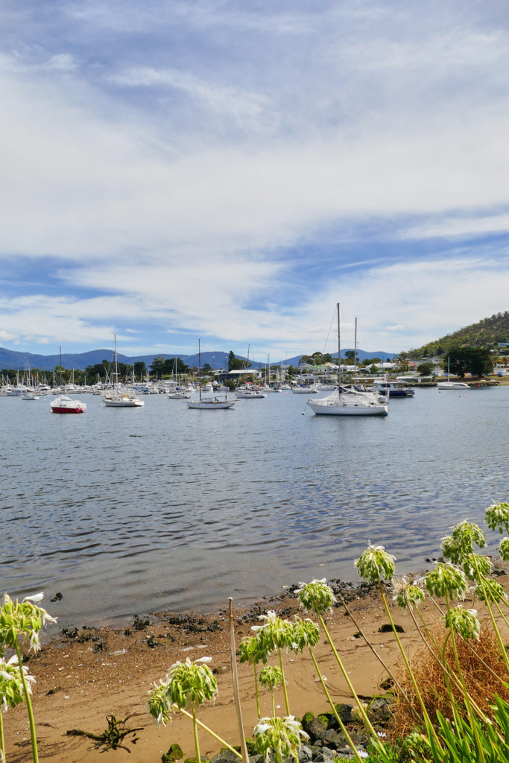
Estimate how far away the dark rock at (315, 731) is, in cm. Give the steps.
Opposite edges: (309, 721), (321, 739)
True span ≈ 26.1 cm
Apparent span = √((321 - 309)² + (739 - 721)²) = 22 px
Focal length ≈ 460 px
Distance from the camera = focal length · true span / apparent span = 460 · 26.1 / 22 = 545.7 cm
